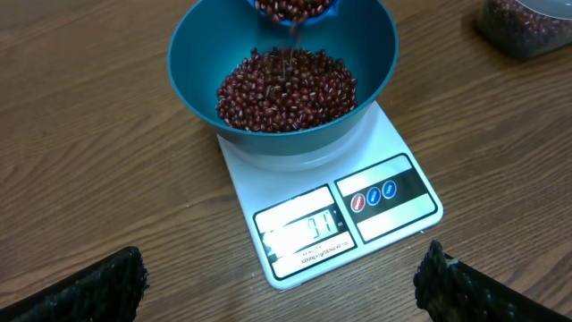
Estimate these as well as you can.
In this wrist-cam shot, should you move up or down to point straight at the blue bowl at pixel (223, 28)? up
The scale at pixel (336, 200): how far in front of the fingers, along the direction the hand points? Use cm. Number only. 12.8
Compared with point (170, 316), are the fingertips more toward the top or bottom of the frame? Top
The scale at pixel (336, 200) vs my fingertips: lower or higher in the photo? Higher
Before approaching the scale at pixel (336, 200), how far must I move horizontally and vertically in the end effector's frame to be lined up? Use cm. right by 4.1 and down by 6.1
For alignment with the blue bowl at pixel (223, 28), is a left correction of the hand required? Yes
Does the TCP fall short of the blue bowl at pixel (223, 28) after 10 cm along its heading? Yes
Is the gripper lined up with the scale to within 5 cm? No
